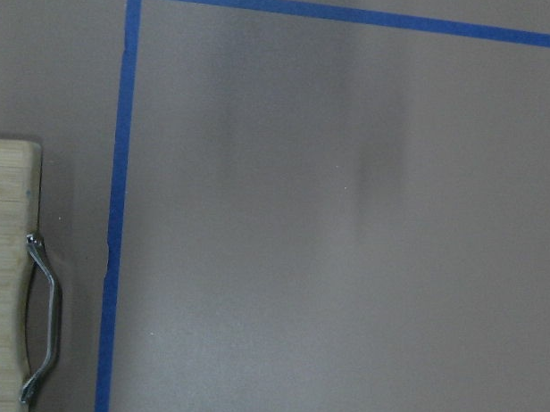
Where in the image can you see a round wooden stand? The camera can't see the round wooden stand from here.
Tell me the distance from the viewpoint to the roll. This photo doesn't show any roll.
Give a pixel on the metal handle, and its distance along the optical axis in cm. <53, 320>, 29.3 cm
